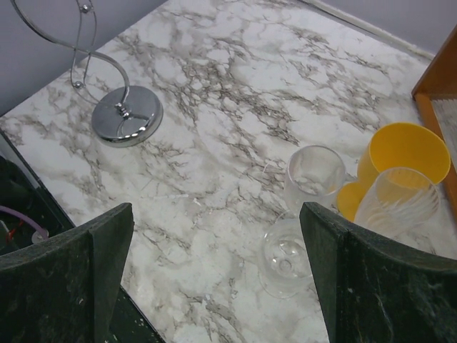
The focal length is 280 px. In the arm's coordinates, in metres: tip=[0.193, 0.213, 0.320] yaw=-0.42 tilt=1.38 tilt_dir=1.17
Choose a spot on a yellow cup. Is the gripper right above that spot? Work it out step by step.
Yellow cup: at (400, 144)
Going straight down, the gripper lands at: (245, 283)
Offset right in the image ~ 0.197 m
Offset up in the image ~ 0.128 m
Image right, in the arm's axes = (cos(yaw), sin(yaw)) = (cos(-0.42), sin(-0.42)) = (0.913, -0.408)
Image up, in the arm's axes = (-sin(yaw), cos(yaw)) = (0.408, 0.913)
Move = offset right * image right + offset up * image up = 0.197 * (0.913, -0.408) + 0.128 * (0.408, 0.913) = (0.232, 0.036) m
New position = tip + move = (0.193, 0.213) + (0.232, 0.036) = (0.425, 0.249) m
Distance to move = sqrt(0.232**2 + 0.036**2) = 0.235 m
Lined up (within 0.02 m)? 0.235 >= 0.02, so no
